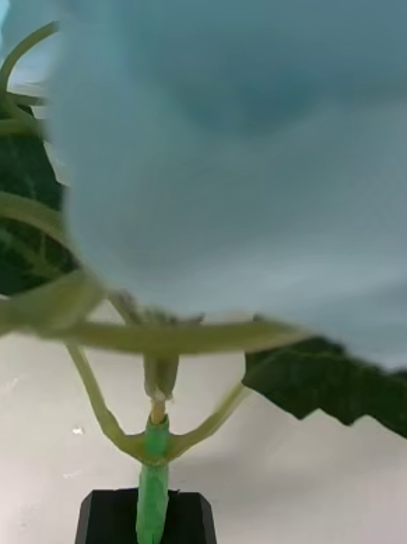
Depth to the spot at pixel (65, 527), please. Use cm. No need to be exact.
It's about 13 centimeters away.
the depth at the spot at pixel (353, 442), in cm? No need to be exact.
13 centimeters, roughly.
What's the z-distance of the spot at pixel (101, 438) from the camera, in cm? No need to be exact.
I'd say 12 centimeters.
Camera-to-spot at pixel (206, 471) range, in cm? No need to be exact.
Approximately 13 centimeters.
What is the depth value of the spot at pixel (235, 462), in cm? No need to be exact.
About 13 centimeters from the camera.
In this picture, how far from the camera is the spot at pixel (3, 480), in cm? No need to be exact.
Estimated at 12 centimeters.
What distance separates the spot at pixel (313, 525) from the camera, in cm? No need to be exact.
About 13 centimeters.
